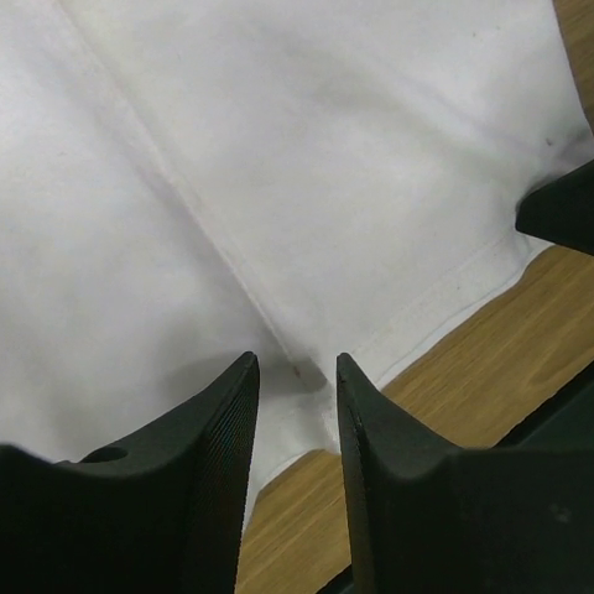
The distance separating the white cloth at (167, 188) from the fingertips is 0.063 m.
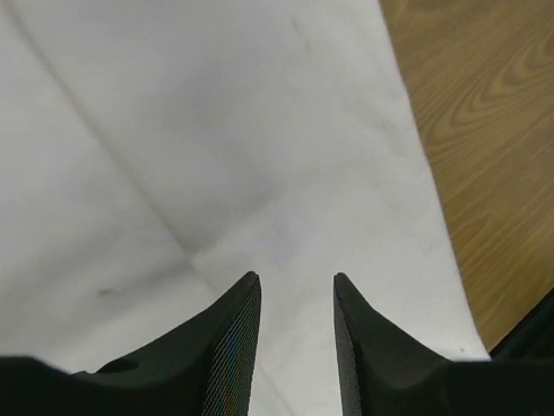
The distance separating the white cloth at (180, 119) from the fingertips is 0.078 m.
